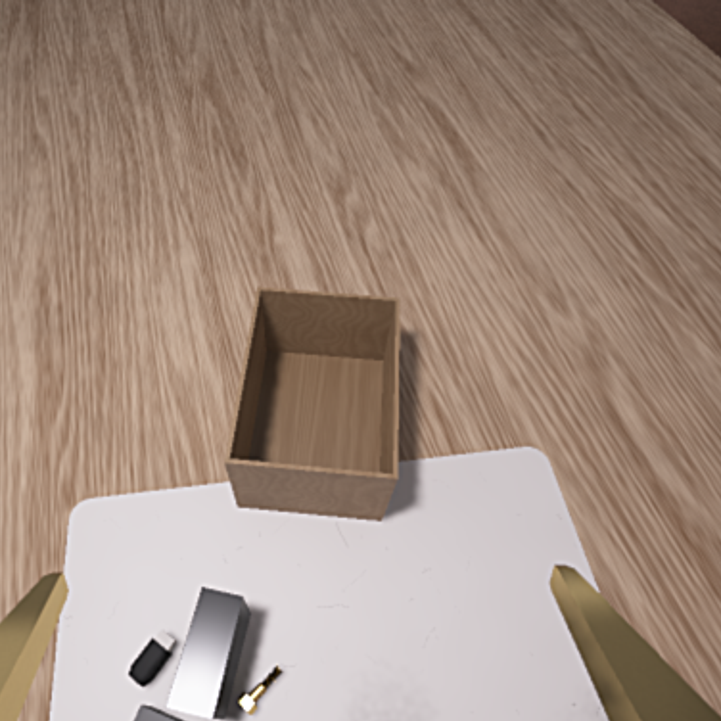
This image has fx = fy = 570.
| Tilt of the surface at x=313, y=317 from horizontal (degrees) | 90 |
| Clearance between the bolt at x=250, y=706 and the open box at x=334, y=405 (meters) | 0.114 |
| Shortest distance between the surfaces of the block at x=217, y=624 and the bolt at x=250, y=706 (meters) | 0.006 |
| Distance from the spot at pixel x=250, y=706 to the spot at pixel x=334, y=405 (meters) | 0.249 |
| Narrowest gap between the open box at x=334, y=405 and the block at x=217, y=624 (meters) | 0.078 |
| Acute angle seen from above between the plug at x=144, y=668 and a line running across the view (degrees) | 58 |
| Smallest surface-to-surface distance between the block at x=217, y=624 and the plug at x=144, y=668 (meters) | 0.018 |
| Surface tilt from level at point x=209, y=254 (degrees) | 0 |
